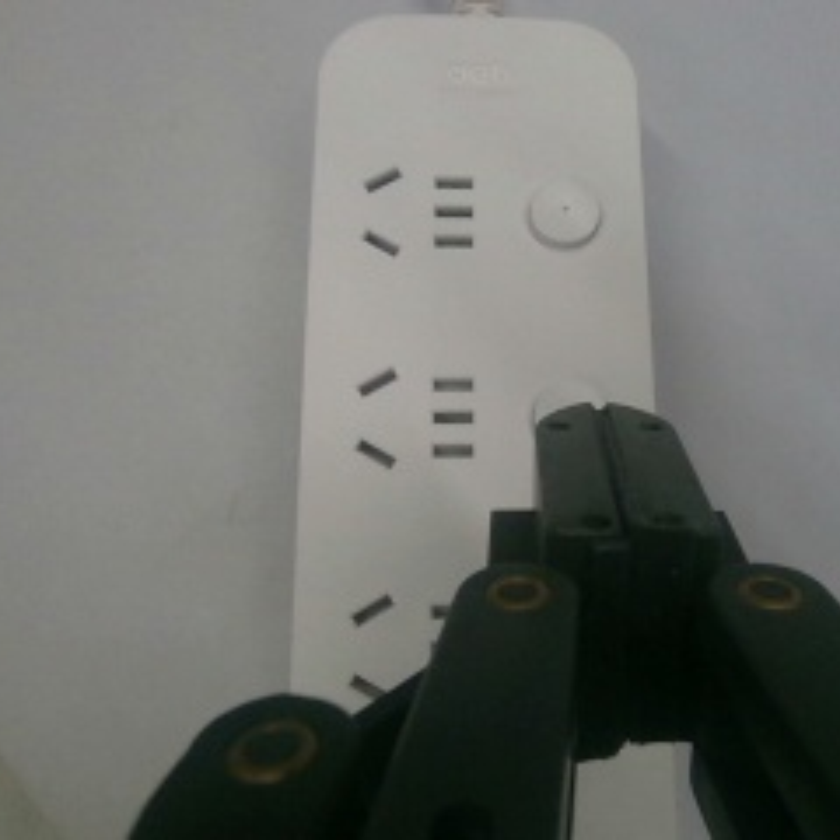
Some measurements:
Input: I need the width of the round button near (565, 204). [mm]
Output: 14
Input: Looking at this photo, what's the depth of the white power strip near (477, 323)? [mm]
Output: 148
